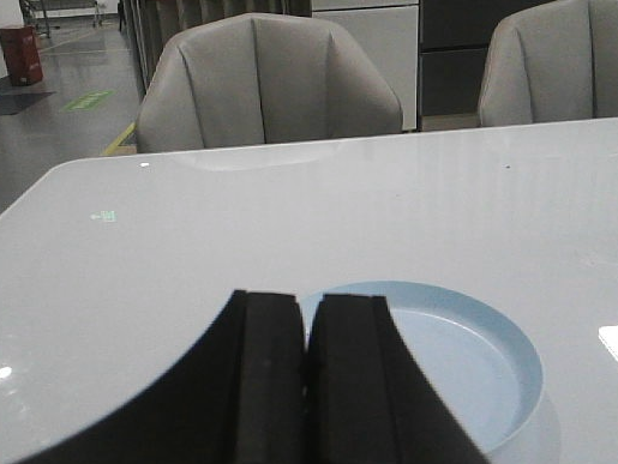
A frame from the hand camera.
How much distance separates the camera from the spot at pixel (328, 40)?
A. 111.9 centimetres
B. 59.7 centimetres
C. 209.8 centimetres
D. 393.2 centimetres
A. 111.9 centimetres
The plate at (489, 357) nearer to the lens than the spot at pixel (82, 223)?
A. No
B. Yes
B. Yes
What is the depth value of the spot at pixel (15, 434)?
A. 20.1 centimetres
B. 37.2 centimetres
B. 37.2 centimetres
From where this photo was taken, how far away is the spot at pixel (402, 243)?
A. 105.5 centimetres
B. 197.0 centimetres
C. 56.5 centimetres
C. 56.5 centimetres
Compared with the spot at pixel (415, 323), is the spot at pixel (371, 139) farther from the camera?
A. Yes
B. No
A. Yes
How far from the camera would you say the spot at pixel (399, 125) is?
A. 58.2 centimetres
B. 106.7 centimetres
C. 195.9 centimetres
B. 106.7 centimetres
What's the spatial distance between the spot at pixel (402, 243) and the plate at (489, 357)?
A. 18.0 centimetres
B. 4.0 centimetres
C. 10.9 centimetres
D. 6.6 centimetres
A. 18.0 centimetres
